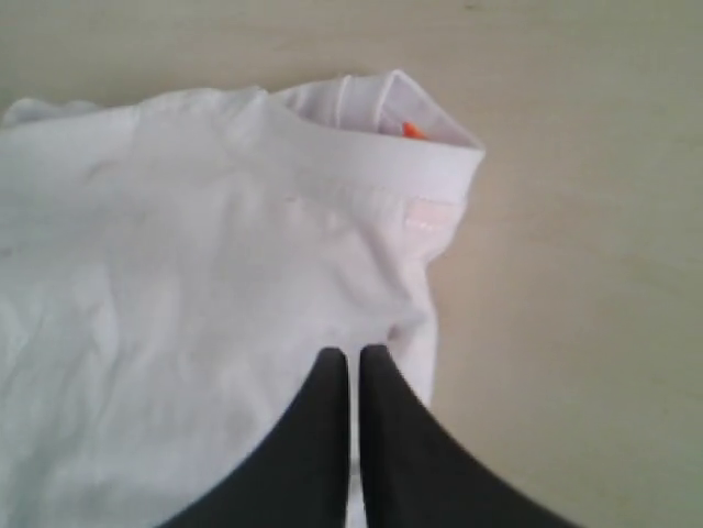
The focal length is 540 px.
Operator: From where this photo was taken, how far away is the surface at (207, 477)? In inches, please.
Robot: 9 in.
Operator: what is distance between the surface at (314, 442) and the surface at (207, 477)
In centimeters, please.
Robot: 18 cm.
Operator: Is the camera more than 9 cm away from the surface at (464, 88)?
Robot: Yes.
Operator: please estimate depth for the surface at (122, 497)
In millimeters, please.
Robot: 246 mm.
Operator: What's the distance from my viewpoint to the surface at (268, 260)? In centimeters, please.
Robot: 23 cm.
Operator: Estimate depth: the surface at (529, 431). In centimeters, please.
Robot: 18 cm.
